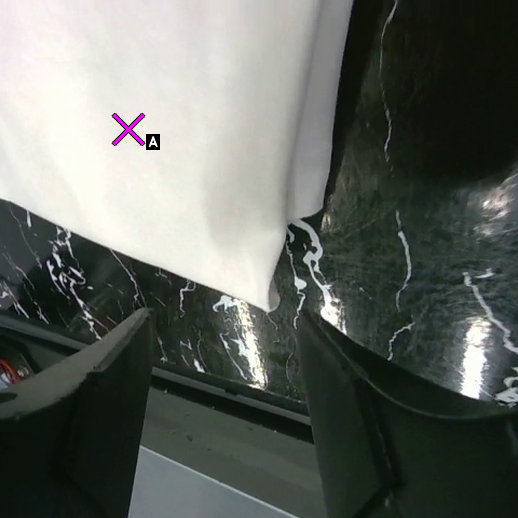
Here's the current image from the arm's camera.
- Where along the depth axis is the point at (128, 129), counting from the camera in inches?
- ~7.2 inches.
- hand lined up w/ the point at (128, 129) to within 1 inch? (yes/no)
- No.
